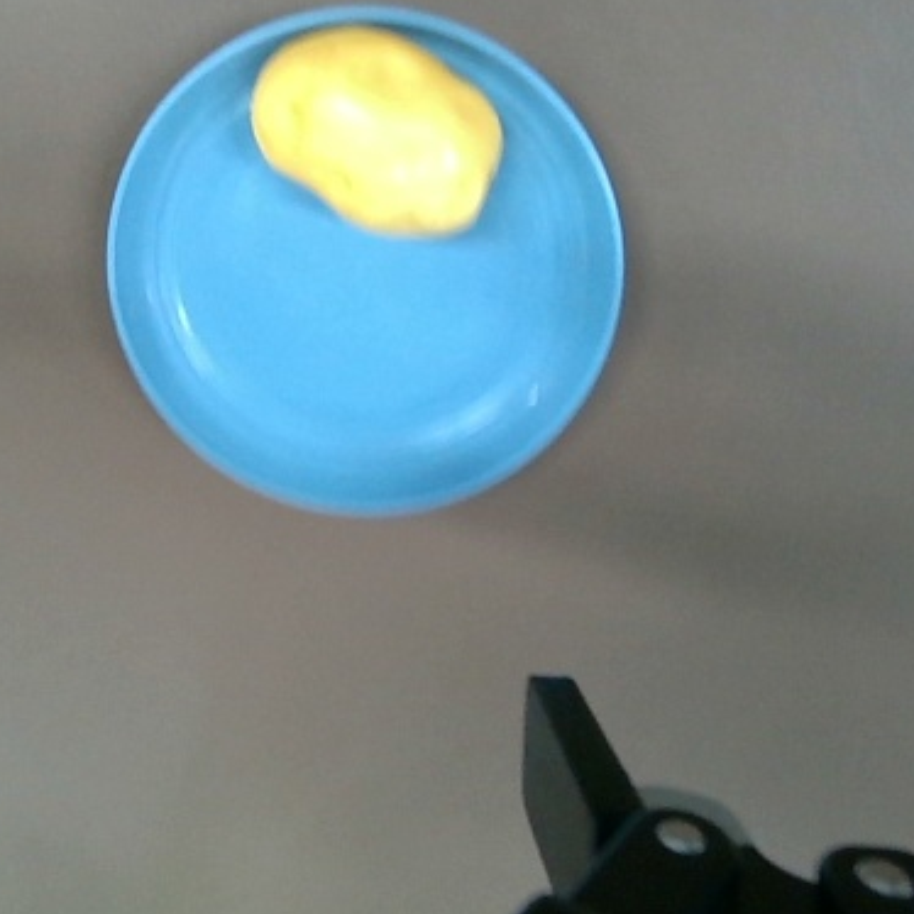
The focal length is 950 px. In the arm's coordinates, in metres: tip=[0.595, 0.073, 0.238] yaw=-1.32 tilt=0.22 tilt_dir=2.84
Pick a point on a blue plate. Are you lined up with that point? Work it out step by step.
Blue plate: pixel (358, 372)
Going straight down, the gripper lands at: (353, 325)
Error right in the image ≈ 0.001 m
Error up in the image ≈ -0.020 m
Image right, in the arm's axes = (cos(yaw), sin(yaw)) = (cos(-1.32), sin(-1.32)) = (0.248, -0.969)
Image up, in the arm's axes = (-sin(yaw), cos(yaw)) = (0.969, 0.248)
Move = error right · image right + error up · image up = 0.001 · (0.248, -0.969) + (-0.020) · (0.969, 0.248) = (-0.019, -0.006) m
New position = tip + move = (0.595, 0.073) + (-0.019, -0.006) = (0.576, 0.067) m
Length of the move = √((-0.019)² + (-0.006)²) = 0.01992 m
Lined up (within 0.02 m)? 0.01992 < 0.02, so yes
